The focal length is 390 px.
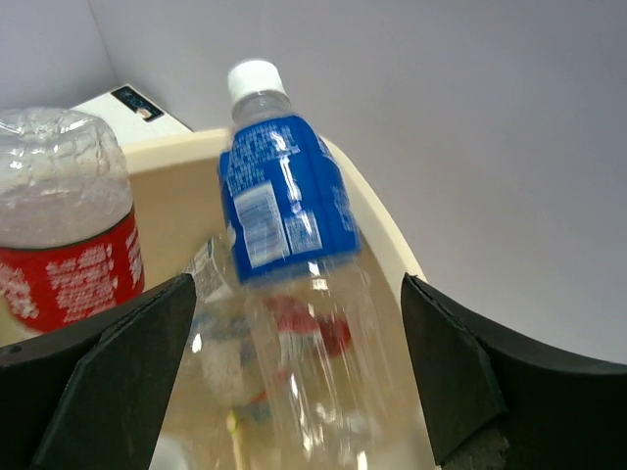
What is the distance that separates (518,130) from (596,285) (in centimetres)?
14.5

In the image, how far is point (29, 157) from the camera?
0.482 feet

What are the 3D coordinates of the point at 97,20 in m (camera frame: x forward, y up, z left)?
(0.615, 0.358, 0.351)

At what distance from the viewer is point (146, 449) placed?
0.354ft

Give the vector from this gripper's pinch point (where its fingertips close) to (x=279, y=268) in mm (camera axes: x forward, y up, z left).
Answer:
(16, 5, 8)

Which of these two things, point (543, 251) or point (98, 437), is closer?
point (98, 437)

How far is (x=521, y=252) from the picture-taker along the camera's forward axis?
339 millimetres

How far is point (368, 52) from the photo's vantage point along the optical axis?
32.5 centimetres

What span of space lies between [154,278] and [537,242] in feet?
1.031

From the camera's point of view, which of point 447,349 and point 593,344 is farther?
point 593,344

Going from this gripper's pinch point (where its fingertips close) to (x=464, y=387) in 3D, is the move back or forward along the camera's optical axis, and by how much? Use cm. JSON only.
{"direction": "back", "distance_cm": 6.2}

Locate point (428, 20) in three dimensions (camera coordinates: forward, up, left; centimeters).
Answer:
(27.7, 16.1, -8.4)

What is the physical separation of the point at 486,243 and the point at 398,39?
19.6 cm

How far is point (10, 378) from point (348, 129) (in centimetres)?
36.8

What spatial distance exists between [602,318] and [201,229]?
1.119 feet

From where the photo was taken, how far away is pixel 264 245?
16.7 centimetres

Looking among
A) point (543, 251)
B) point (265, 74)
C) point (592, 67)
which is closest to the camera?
point (265, 74)

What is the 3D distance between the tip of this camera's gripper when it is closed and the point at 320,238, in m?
0.025

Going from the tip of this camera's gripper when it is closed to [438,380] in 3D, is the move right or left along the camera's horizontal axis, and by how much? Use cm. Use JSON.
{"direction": "right", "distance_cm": 4.1}

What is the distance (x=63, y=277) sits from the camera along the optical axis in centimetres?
15.7

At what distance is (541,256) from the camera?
328 millimetres

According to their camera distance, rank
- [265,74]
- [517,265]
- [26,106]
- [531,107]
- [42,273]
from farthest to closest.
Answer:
[26,106] > [517,265] > [531,107] > [265,74] > [42,273]

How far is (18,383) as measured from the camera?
6.1 centimetres

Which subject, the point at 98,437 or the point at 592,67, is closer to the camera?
the point at 98,437

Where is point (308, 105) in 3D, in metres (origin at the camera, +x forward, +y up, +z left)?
(0.411, 0.146, 0.006)

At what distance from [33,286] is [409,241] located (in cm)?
35.1

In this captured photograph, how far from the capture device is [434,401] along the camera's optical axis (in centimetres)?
10.8
